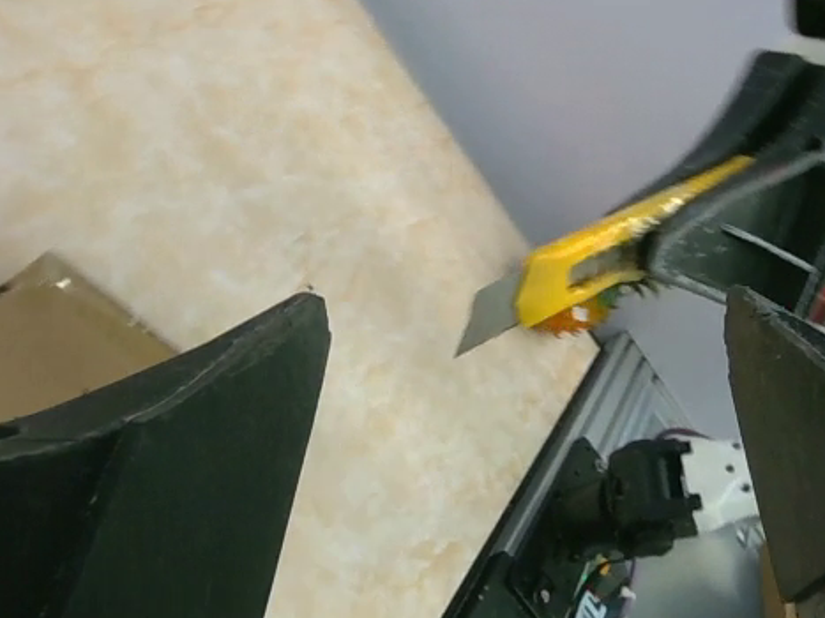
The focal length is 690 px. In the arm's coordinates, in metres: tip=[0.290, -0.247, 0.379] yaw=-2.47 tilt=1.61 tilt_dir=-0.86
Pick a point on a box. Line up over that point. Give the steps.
Box: at (46, 339)
Where the gripper would land: (4, 612)
Error right in the image ≈ -0.050 m, after correcting for the viewing angle (in raw pixels, the point is right of the landing spot)
Error up in the image ≈ 0.110 m
Image right, in the arm's axes = (cos(yaw), sin(yaw)) = (cos(-2.47), sin(-2.47)) = (-0.783, -0.622)
Image up, in the arm's axes = (-sin(yaw), cos(yaw)) = (0.622, -0.783)
Move = error right · image right + error up · image up = -0.050 · (-0.783, -0.622) + 0.110 · (0.622, -0.783) = (0.108, -0.055) m
New position = tip + move = (0.290, -0.247) + (0.108, -0.055) = (0.398, -0.302) m
Distance to move = √(0.108² + (-0.055)²) = 0.121 m
Lined up before the move (within 0.02 m)? 0.121 ≥ 0.02, so no
